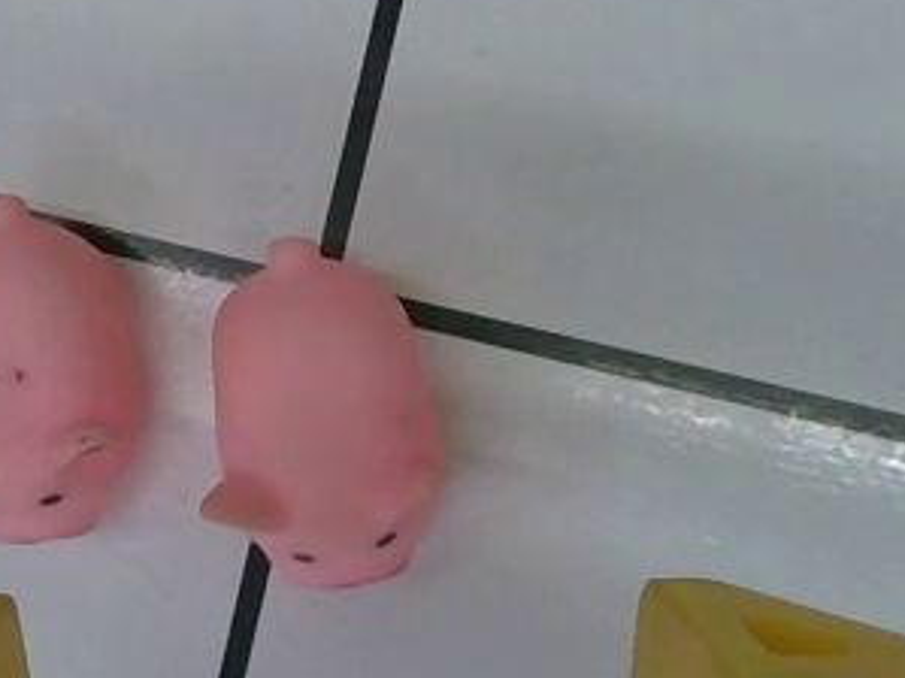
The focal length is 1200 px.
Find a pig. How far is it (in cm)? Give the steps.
Position in the image: (316, 413)
Edges: (318, 588), (341, 262)
Size in pixels = sqrt((341 - 318)^2 + (588 - 262)^2) = 327 px
Physical size: about 4.4 cm
Depth = focal length * physical size / size in pixels = 1200 * 4.4 / 327 = 16.1 cm
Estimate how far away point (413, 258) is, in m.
0.183
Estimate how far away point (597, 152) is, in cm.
18.2
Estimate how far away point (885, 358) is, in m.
0.174
